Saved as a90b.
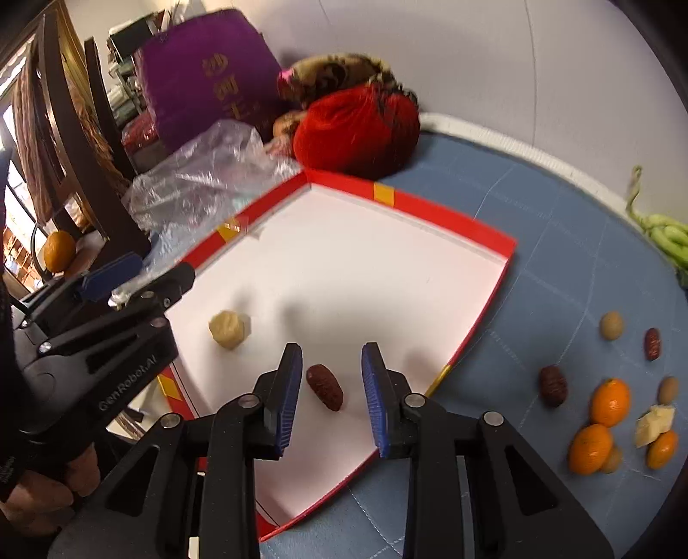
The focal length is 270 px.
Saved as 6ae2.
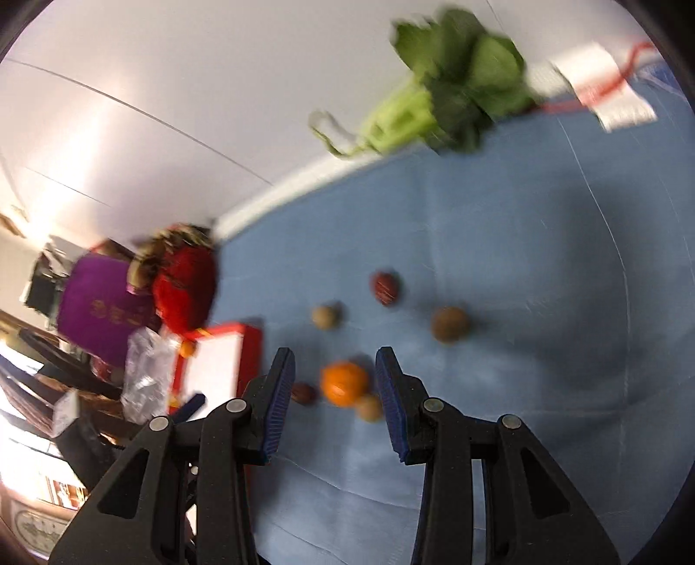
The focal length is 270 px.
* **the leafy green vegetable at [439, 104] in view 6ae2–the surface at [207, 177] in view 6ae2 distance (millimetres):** 376
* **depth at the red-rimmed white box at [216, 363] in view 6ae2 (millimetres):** 358
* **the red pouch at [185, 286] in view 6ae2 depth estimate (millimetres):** 397
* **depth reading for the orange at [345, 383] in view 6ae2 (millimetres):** 183
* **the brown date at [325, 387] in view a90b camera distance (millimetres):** 154
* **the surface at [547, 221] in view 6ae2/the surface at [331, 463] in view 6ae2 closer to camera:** surface at [547, 221] in view 6ae2
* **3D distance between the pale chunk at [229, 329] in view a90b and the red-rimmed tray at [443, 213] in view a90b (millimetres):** 203
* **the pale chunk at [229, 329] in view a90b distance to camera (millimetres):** 195
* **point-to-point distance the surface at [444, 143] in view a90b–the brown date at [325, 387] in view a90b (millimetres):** 337
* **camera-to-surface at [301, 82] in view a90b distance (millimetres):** 300
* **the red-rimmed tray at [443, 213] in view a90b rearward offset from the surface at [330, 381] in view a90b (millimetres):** 52
